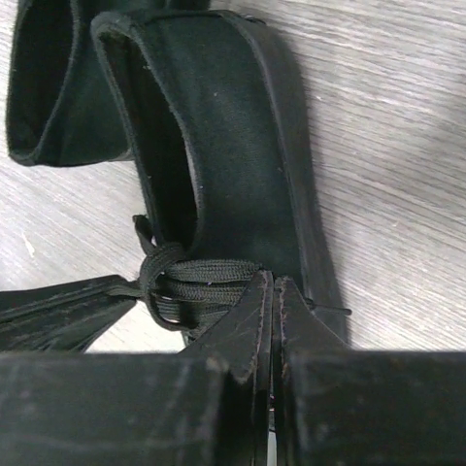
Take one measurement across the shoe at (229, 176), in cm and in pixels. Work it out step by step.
True size ≈ 7.6 cm
Endpoints: (143, 191), (311, 162)
Size in pixels = sqrt((311 - 143)^2 + (191 - 162)^2) = 170 px
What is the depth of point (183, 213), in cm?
18.8
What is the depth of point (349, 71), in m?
0.177
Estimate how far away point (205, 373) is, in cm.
3.6
